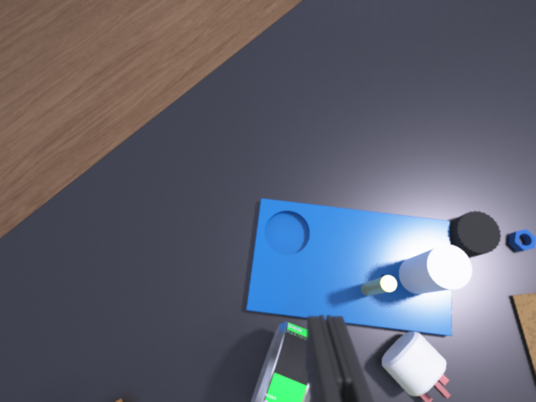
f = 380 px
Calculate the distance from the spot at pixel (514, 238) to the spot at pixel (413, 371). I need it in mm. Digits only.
172

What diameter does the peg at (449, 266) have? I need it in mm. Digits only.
35

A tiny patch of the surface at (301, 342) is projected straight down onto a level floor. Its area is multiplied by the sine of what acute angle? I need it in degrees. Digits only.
41

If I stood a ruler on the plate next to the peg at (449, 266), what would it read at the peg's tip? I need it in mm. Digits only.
65

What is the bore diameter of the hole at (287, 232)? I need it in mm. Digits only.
44

